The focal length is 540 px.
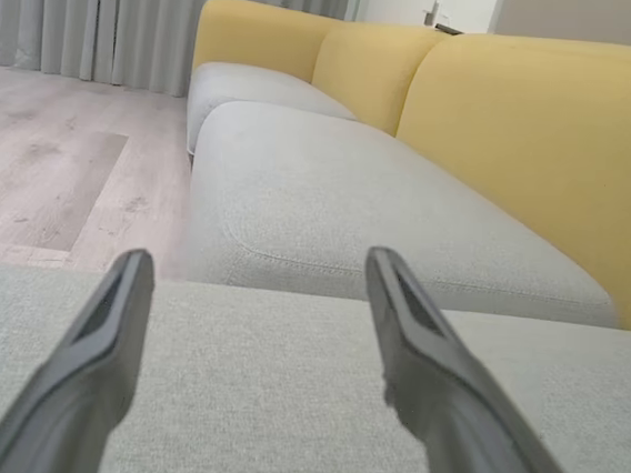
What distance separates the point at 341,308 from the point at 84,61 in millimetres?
3402

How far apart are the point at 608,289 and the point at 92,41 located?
329.5cm

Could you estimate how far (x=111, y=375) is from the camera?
0.253ft

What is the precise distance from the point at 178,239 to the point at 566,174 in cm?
90.3

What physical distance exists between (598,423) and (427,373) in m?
0.34

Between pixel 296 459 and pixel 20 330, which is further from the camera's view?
pixel 20 330

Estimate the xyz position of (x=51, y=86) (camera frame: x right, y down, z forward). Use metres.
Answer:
(-1.500, -0.860, 2.916)

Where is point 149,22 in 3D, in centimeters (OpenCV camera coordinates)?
(-105.1, -135.9, 330.5)

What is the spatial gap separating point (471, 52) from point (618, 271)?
2.526ft

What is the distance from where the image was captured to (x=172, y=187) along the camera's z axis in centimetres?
178.7

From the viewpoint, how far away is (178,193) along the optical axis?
174.0 centimetres

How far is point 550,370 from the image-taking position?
417 millimetres

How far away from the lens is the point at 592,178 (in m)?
0.93

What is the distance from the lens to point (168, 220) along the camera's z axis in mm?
1502

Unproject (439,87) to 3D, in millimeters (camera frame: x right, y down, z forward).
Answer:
(331, -406, 1502)

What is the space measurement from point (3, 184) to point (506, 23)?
1648 millimetres

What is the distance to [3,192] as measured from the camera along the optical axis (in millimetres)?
1398

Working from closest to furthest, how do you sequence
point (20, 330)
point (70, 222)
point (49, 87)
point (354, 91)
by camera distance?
point (20, 330)
point (70, 222)
point (354, 91)
point (49, 87)

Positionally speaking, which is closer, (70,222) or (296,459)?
(296,459)

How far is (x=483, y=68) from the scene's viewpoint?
1.32 metres

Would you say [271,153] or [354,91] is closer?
[271,153]

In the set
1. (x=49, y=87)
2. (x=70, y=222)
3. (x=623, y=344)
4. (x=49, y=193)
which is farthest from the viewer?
(x=49, y=87)

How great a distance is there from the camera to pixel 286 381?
32.3cm
